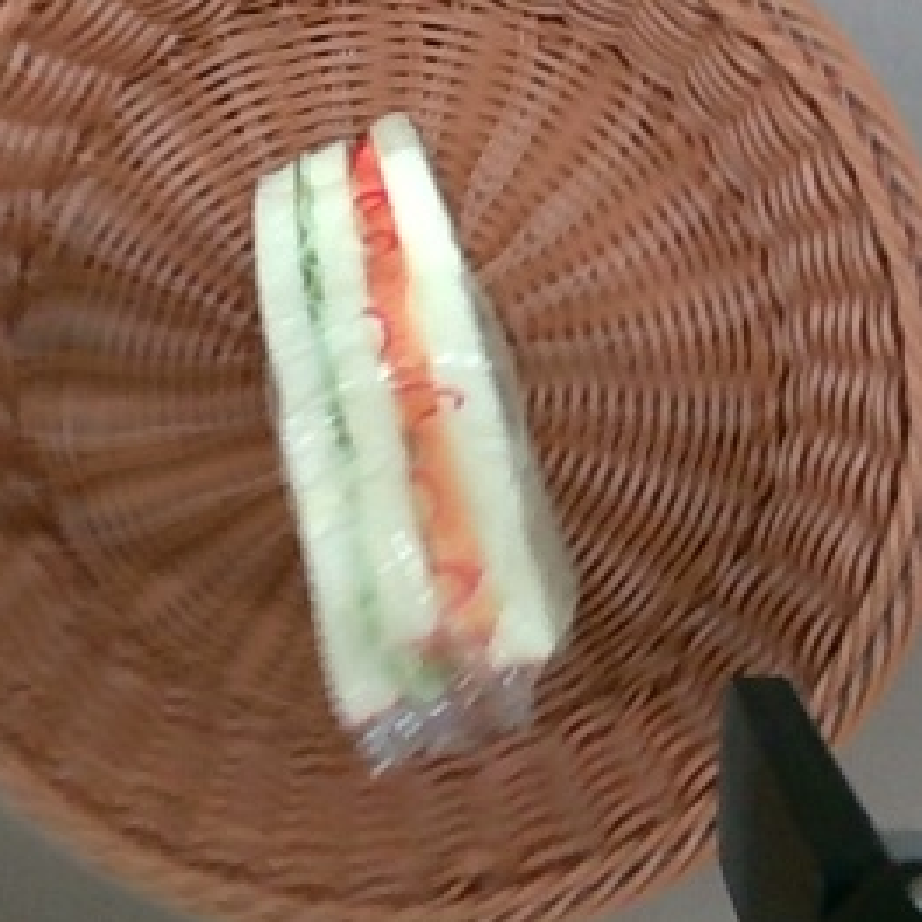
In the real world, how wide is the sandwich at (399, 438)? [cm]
5 cm
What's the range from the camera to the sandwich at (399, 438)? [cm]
30 cm
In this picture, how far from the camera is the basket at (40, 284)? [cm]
39 cm
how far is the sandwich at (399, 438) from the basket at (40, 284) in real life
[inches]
6 in
